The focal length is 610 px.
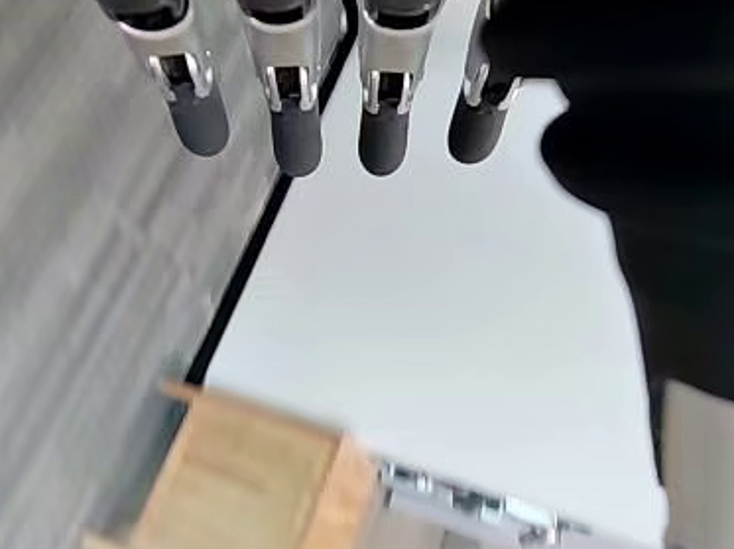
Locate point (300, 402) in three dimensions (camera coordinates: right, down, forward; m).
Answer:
(-0.121, 0.231, 1.101)

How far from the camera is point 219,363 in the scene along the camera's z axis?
1.16 metres

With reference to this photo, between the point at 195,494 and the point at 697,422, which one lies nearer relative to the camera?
the point at 697,422

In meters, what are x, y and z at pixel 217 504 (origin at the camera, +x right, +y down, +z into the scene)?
(-0.241, 0.370, 0.978)

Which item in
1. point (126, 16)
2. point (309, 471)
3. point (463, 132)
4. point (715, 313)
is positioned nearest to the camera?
point (715, 313)

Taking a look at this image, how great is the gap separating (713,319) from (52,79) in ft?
2.99

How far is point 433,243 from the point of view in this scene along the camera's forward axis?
47.04 inches

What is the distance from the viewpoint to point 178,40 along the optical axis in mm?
123

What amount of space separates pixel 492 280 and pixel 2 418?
818 millimetres

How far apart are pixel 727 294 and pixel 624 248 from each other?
1.2 centimetres

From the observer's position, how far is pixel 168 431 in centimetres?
116.3

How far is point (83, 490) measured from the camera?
38.81 inches

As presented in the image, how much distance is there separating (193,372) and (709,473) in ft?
3.94

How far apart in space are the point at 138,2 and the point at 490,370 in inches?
40.33

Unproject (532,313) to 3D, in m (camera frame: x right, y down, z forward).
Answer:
(0.289, 0.070, 1.103)

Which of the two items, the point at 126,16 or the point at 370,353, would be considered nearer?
the point at 126,16

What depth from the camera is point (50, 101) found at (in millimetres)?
812

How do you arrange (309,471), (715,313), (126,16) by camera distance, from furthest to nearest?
(309,471) → (126,16) → (715,313)

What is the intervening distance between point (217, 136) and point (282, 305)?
1040 mm

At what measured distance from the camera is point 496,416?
3.415ft

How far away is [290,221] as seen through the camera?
1273 millimetres

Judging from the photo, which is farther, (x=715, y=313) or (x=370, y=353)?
(x=370, y=353)

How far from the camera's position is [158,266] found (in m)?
1.06
